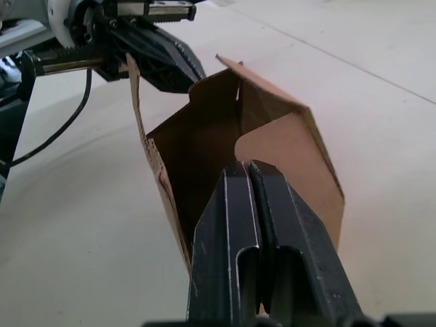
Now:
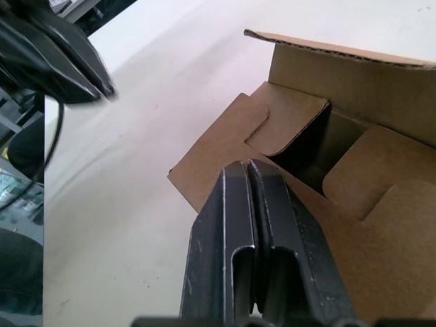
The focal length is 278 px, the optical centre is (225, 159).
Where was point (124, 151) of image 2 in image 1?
[102, 137]
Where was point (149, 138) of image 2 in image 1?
[128, 132]
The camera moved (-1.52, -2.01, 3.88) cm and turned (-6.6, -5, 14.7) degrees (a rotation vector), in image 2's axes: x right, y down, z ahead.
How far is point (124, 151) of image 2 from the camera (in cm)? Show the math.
Match in image 1: (102, 137)
Lens distortion: small
Corrected for the turn = (102, 137) rotated by (6.6, 5, -14.7) degrees = (123, 134)
Parallax in y = 134 - 151 = -17 px
Pixels from centre = 134 - 159 = -25 px
Depth = (focal length * move down - pixels from centre * move ahead) / parallax = (278 * (-2.01) - (-25) * 3.88) / (-17) = (-558.78 - (-97)) / (-17) = -461.78 / (-17) = 27.2 cm
